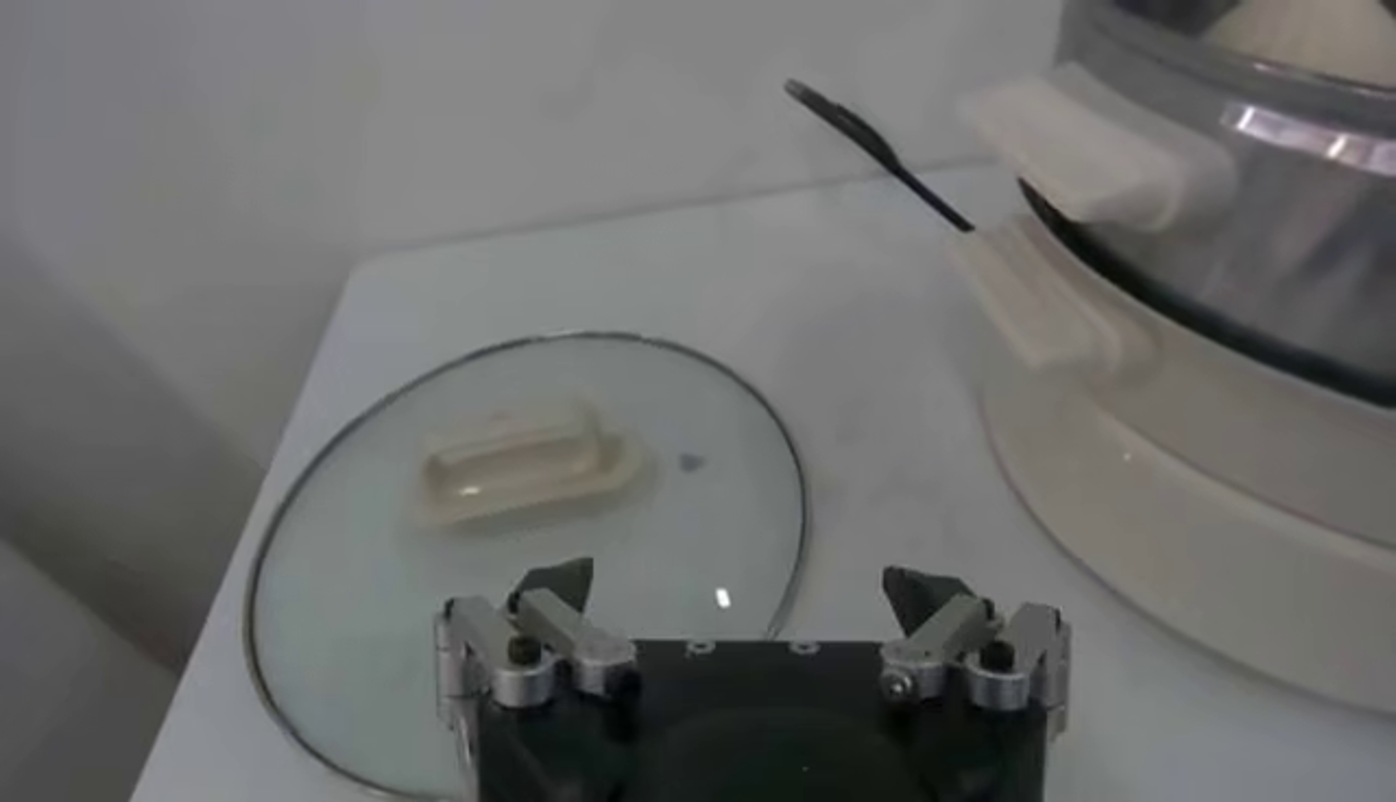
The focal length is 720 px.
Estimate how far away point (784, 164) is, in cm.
57.7
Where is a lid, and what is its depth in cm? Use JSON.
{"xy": [681, 511], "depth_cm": 35.8}
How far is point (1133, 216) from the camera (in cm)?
19.8
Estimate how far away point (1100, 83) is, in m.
0.227
